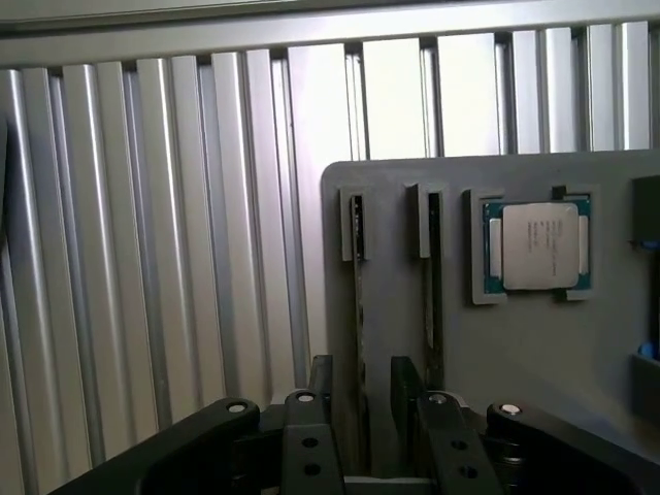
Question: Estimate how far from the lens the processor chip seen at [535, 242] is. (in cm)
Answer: 19.8

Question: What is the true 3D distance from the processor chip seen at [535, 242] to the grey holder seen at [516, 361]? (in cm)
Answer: 6.5

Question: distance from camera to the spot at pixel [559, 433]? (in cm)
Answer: 9.0

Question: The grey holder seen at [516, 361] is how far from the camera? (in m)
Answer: 0.215

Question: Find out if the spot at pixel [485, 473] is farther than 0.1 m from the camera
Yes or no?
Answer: No.

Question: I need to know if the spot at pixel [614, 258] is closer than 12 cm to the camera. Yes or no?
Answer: No.

